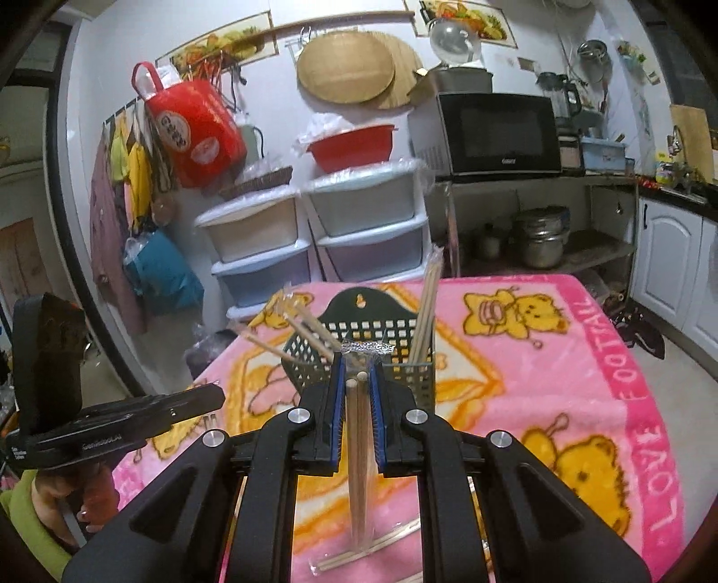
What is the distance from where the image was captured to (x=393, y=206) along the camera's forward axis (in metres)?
0.760

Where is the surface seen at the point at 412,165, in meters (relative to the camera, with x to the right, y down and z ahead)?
(0.153, -0.355, 0.688)

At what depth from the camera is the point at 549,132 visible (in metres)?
0.586

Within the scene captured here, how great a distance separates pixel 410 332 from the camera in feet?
1.095

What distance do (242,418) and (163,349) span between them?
1158 mm

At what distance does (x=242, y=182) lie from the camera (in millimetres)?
744

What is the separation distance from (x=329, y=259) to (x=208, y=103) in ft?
2.360

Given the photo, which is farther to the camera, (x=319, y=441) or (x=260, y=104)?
(x=260, y=104)

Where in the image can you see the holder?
(359, 341)

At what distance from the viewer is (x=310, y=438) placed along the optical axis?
0.243 ft

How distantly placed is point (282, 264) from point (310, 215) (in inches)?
6.74

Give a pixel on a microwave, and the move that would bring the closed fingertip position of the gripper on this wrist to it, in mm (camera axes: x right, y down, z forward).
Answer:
[498, 132], offset (420, -514, 503)

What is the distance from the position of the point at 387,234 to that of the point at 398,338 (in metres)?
0.483

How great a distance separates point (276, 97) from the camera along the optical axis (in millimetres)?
864

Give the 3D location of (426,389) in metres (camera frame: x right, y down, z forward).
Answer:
(0.076, 0.103, 0.280)

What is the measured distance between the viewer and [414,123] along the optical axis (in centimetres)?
88.4

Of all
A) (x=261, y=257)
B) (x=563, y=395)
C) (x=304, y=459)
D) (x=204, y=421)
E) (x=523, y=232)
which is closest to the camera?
(x=304, y=459)

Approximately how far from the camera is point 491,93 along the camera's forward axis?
0.577 m

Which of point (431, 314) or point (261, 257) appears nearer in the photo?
point (431, 314)
